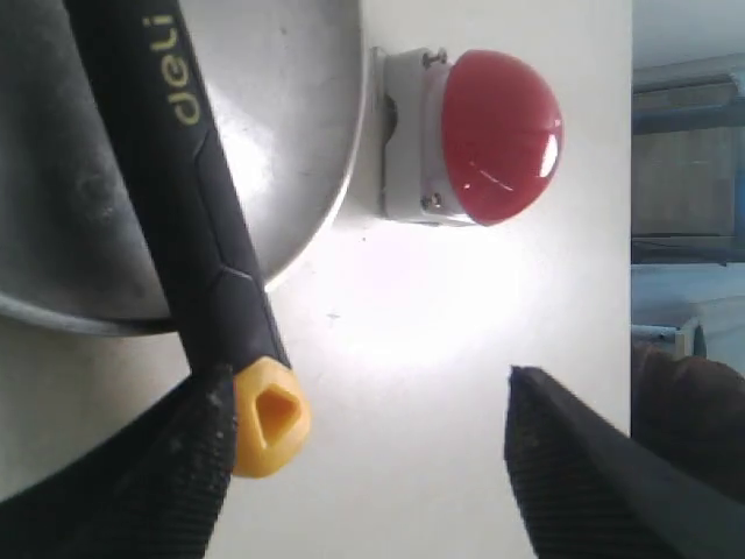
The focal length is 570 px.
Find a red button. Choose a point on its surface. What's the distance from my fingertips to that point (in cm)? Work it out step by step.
Where the fingertips would meet: pixel (378, 406), depth ≈ 12.0 cm
Red button: pixel (503, 125), depth ≈ 27.0 cm
Ahead = object depth − fingertip depth = 27.0 − 12.0 = 15.0 cm
Right of the fingertips ≈ 6.1 cm
Down from the fingertips ≈ -9.2 cm
Distance = √(ahead² + right² + down²) = √(15.0² + 6.1² + (-9.2)²) = 18.6 cm
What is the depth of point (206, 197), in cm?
14.4
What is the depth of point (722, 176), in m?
3.029
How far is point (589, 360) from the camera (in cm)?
66.8
